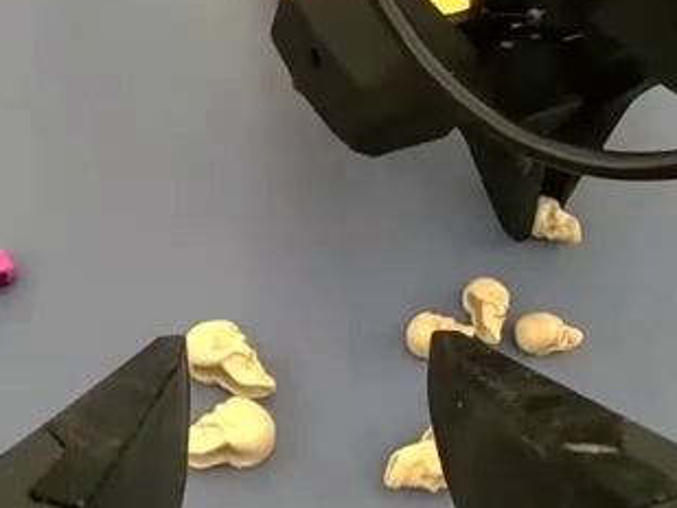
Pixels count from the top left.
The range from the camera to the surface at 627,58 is 24 centimeters.
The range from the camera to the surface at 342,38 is 21 centimeters.
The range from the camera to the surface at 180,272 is 27 centimeters.
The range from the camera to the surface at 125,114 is 30 centimeters.
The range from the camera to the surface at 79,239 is 27 centimeters.
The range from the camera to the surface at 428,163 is 31 centimeters.
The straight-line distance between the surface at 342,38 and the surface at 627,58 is 10 centimeters.
